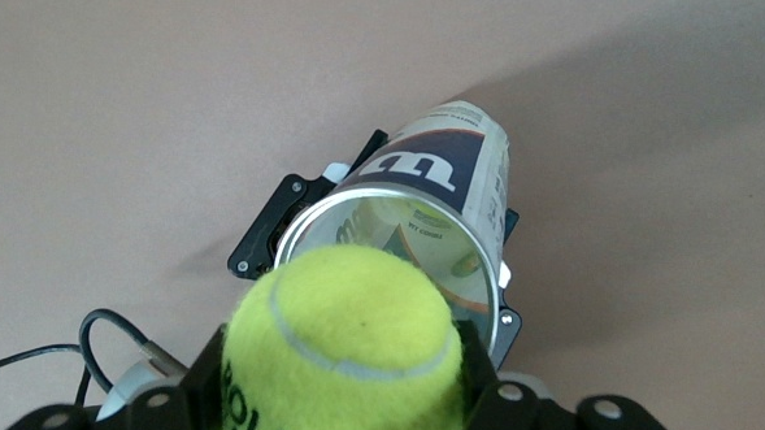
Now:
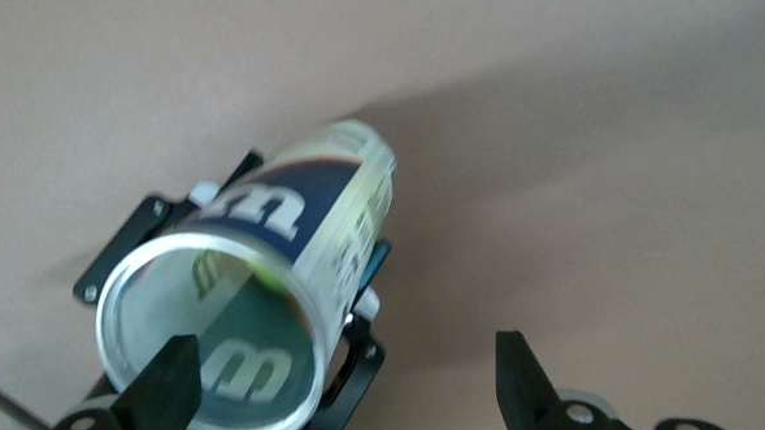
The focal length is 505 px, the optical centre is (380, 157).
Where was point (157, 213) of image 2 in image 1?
[297, 189]
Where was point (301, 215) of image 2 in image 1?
[453, 173]
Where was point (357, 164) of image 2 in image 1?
[482, 135]
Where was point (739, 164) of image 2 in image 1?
out of view
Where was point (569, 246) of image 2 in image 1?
[699, 216]
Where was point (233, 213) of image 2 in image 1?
[391, 170]
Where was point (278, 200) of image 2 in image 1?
[429, 160]
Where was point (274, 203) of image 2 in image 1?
[427, 162]
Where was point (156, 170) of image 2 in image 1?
[271, 164]
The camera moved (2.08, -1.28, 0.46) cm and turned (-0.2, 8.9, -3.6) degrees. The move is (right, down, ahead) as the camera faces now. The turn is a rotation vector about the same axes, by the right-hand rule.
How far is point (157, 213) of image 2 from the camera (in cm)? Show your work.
In image 1: (297, 189)
Lens distortion: small
With the camera's turn undone = (297, 189) rotated by (0.2, -8.9, 3.6) degrees = (212, 180)
Disparity in x = 212 - 157 = 55 px
Pixels from centre = 212 - 380 = -168 px
Depth = (focal length · move right - pixels from centre · move ahead) / disparity = (505 · 2.08 - (-168) · 0.46) / 55 = (1050.4 - (-77.28)) / 55 = 1127.68 / 55 = 20.5 cm
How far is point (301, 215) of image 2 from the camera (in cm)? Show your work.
In image 1: (453, 173)
Lens distortion: small
With the camera's turn undone = (453, 173) rotated by (0.2, -8.9, 3.6) degrees = (373, 173)
Disparity in x = 373 - 301 = 72 px
Pixels from centre = 373 - 380 = -7 px
Depth = (focal length · move right - pixels from centre · move ahead) / disparity = (505 · 2.08 - (-7) · 0.46) / 72 = (1050.4 - (-3.22)) / 72 = 1053.62 / 72 = 14.6 cm
